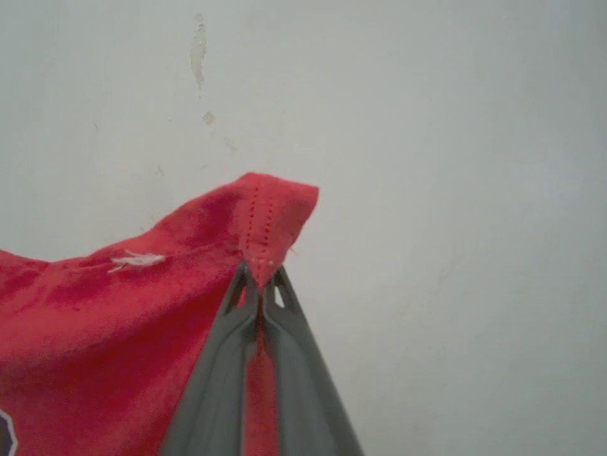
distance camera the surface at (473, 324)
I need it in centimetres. Around 39.4 cm.
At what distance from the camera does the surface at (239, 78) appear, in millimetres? Roughly 471 mm.
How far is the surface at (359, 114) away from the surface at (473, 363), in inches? Close to 13.5 in.
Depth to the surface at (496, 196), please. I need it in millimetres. Maybe 389 mm.
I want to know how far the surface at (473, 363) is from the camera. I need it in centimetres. About 39.5 cm from the camera.
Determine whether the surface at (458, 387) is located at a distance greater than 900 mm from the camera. no
